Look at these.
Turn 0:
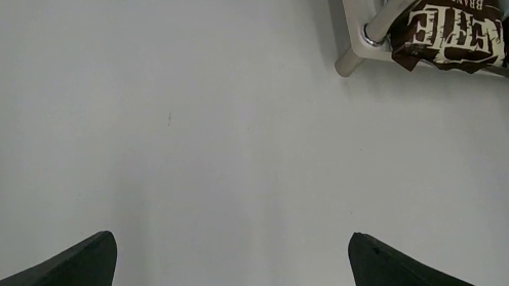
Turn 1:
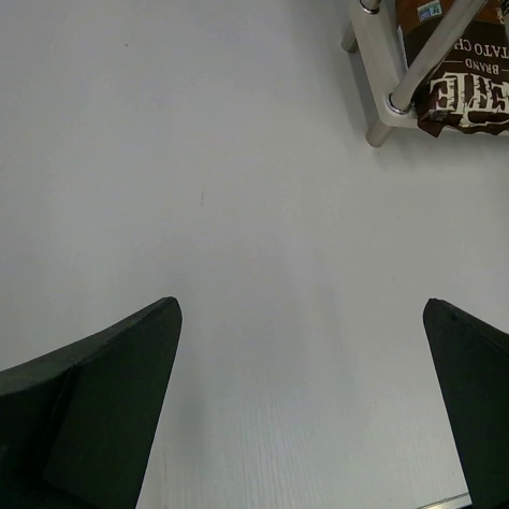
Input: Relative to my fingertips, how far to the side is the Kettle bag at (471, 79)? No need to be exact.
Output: 0.17 meters right
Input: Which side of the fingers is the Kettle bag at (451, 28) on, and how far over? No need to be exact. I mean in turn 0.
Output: 0.22 meters right
